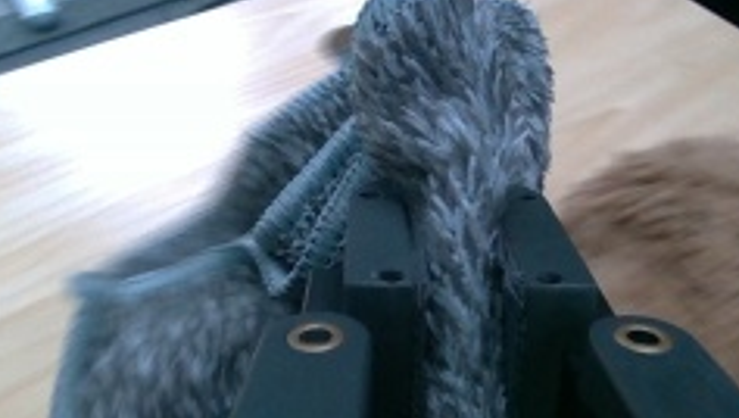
Prompt: Using depth, how far is pixel (391, 98) from pixel (51, 257)? Measure in centimeters.
Response: Roughly 26.0 centimeters

Prompt: Using depth, how far is pixel (525, 244) from pixel (615, 17)? Measure in centimeters.
Response: Roughly 44.6 centimeters

Prompt: Using depth, how far is pixel (344, 385) from pixel (506, 126)? Measure in centimeters.
Response: Roughly 5.7 centimeters

Prompt: From the camera, how far is pixel (95, 191)? Measure in centimeters.
Response: Roughly 34.5 centimeters

Prompt: For this photo, is pixel (344, 385) or pixel (391, 98) closer to the camera?
Response: Pixel (344, 385)

Prompt: I want to know how far pixel (51, 257) is from the camera. Measure in centimeters.
Response: Roughly 31.6 centimeters

Prompt: Camera-to-pixel (615, 17) range? Measure in centimeters.
Response: Roughly 48.5 centimeters

